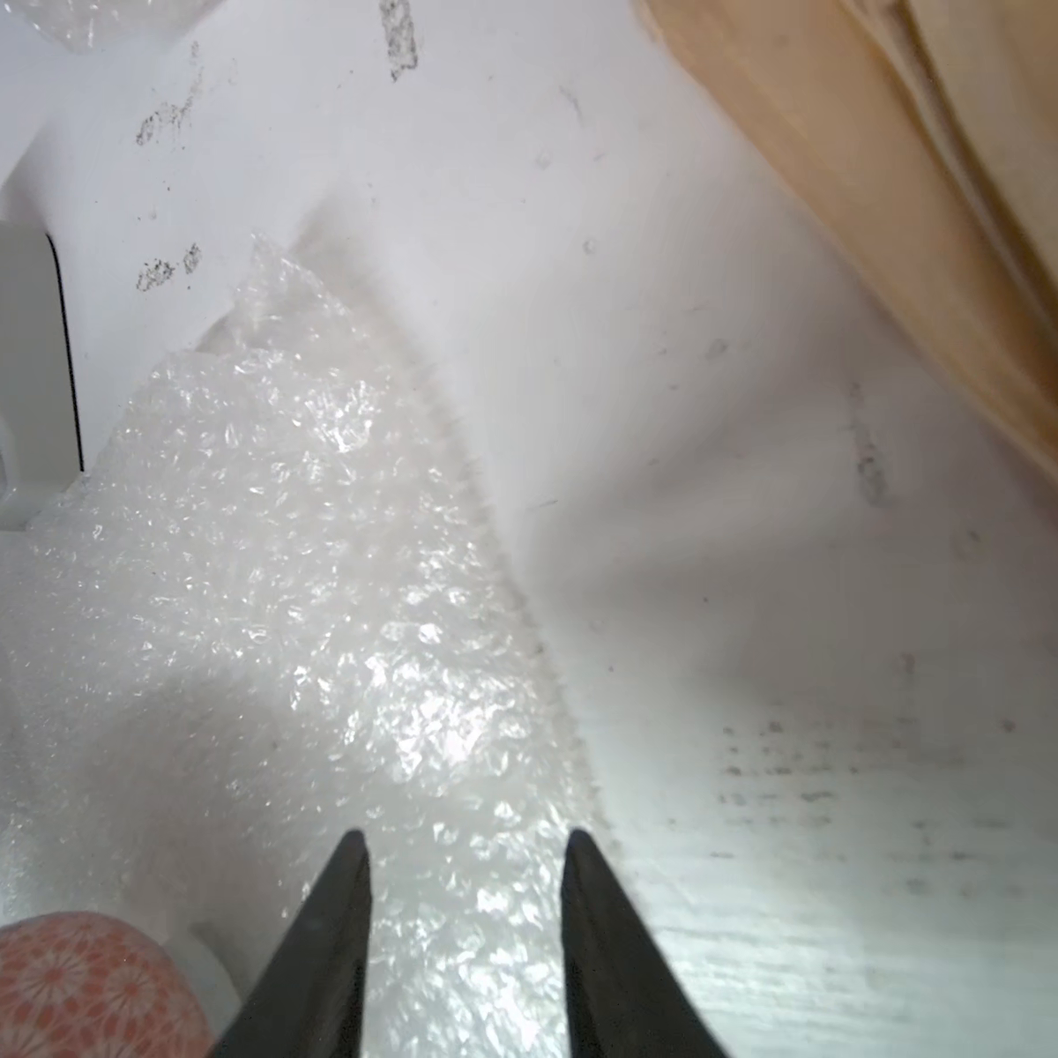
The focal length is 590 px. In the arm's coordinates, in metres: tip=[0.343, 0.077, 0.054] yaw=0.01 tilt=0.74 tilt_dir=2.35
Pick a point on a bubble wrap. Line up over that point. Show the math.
Bubble wrap: at (260, 670)
Going straight down, the gripper lands at: (570, 777)
Offset right in the picture ≈ -0.102 m
Offset up in the picture ≈ 0.012 m
Picture right, in the arm's axes = (cos(yaw), sin(yaw)) = (cos(0.01), sin(0.01)) = (1.000, 0.010)
Picture up, in the arm's axes = (-sin(yaw), cos(yaw)) = (-0.010, 1.000)
Move = offset right × picture right + offset up × picture up = -0.102 × (1.000, 0.010) + 0.012 × (-0.010, 1.000) = (-0.102, 0.011) m
Goal = tip + move = (0.343, 0.077) + (-0.102, 0.011) = (0.241, 0.088) m
Distance to move = √((-0.102)² + 0.011²) = 0.103 m
Lined up before the move (within 0.02 m)? 0.103 ≥ 0.02, so no
